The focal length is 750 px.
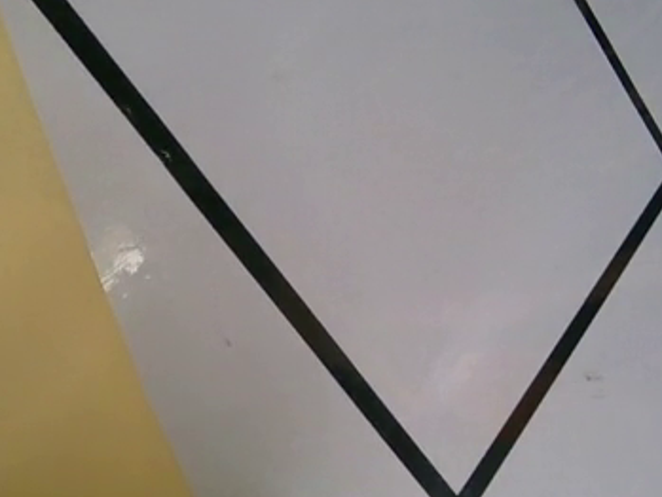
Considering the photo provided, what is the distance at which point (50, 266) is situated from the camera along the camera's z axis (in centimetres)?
8.6

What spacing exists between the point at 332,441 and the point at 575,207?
0.238 ft

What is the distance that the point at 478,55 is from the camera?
0.459 feet

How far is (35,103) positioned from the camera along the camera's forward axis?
0.300ft

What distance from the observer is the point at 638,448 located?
14.3 cm

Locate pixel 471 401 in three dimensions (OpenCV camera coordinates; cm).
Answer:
(2.3, 2.5, 12.1)

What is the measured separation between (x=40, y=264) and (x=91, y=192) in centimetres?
1.2

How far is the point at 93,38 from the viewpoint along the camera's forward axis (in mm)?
98

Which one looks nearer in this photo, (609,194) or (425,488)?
(425,488)

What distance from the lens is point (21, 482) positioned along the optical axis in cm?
7.9

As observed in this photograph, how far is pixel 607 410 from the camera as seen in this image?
0.460 ft

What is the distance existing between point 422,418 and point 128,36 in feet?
0.226

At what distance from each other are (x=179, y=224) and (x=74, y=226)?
14 millimetres

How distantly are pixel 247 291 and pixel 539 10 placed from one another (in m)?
0.090

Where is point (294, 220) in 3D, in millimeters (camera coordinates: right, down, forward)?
(-5, -4, 109)

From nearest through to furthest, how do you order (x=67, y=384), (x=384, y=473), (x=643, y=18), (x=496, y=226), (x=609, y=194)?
1. (x=67, y=384)
2. (x=384, y=473)
3. (x=496, y=226)
4. (x=609, y=194)
5. (x=643, y=18)

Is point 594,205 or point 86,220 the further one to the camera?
point 594,205

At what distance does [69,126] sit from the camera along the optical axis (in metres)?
0.093

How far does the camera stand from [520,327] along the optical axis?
0.131 m

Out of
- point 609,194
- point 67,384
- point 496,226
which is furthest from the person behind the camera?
point 609,194

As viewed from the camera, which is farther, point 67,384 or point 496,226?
point 496,226

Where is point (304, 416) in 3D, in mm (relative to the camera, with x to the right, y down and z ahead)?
(-4, 23, 103)

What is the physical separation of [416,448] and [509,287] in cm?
3.5
